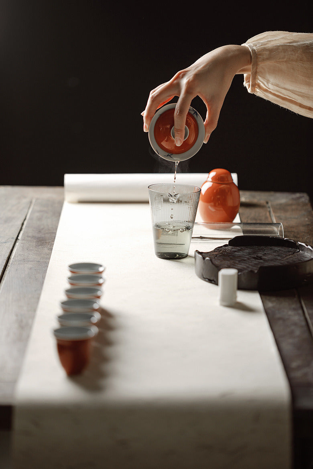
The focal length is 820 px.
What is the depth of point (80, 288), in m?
0.993
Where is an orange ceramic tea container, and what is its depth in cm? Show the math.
Location: (219, 197)
Endpoints: (216, 221), (221, 168)
Size in the image = √((221 - 216)² + (221 - 168)²) = 53 px
Actual size ≈ 9.7 cm
Depth = focal length × actual size / size in the image = 820 × 9.7 / 53 = 150.1 cm
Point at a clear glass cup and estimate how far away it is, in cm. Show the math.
Location: (173, 218)
Endpoints: (171, 258), (175, 184)
Size in the image = √((175 - 171)² + (258 - 184)²) = 74 px
Actual size ≈ 11.2 cm
Depth = focal length × actual size / size in the image = 820 × 11.2 / 74 = 124.1 cm
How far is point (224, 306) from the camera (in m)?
1.066
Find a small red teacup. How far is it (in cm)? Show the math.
Location: (74, 347)
Endpoints: (70, 374), (77, 326)
Size in the image = √((77 - 70)² + (374 - 326)²) = 49 px
Actual size ≈ 5.3 cm
Depth = focal length × actual size / size in the image = 820 × 5.3 / 49 = 88.7 cm
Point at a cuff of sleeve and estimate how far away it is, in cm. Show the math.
Location: (254, 71)
Endpoints: (251, 92), (252, 45)
Size in the image = √((252 - 251)² + (92 - 45)²) = 47 px
Actual size ≈ 7.9 cm
Depth = focal length × actual size / size in the image = 820 × 7.9 / 47 = 137.8 cm
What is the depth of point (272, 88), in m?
1.376
